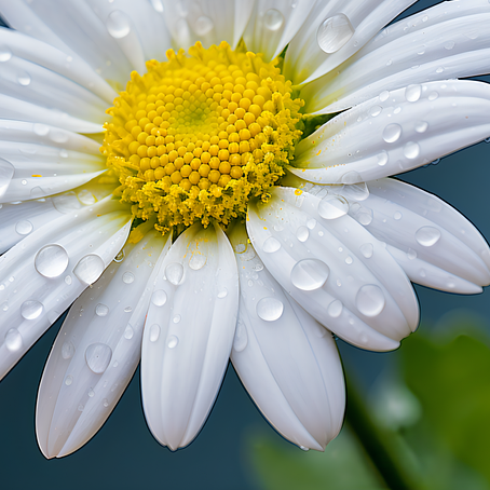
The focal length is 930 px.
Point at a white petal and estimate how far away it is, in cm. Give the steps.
Position in the image: (189, 335)
Edge pixels: (169, 447), (206, 229)
Size in pixels = sqrt((206 - 169)**2 + (447 - 229)**2) = 221 px
Real size ~ 1.6 cm
Distance from the camera = focal length * real size / size in pixels = 930 * 1.6 / 221 = 6.7 cm
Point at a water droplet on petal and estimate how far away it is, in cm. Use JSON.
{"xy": [309, 274], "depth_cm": 6.5}
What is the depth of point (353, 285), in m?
0.063
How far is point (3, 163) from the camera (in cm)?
7.7
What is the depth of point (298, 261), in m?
0.066
